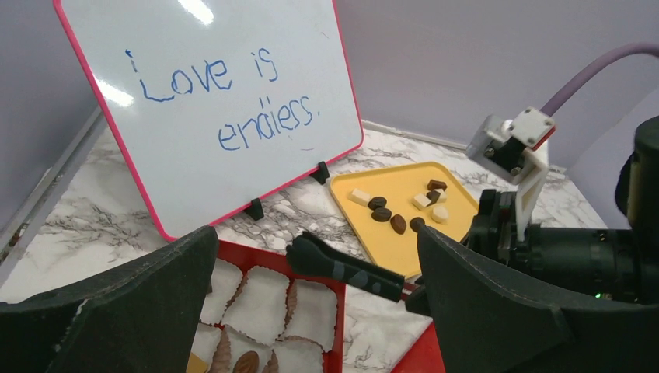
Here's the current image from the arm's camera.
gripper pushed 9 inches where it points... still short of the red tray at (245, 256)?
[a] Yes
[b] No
b
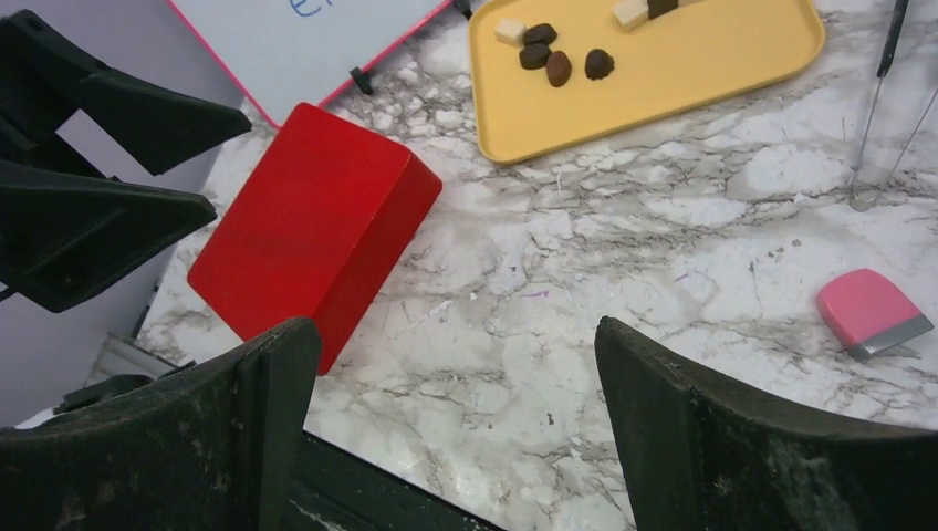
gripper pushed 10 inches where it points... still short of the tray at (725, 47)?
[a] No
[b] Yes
b
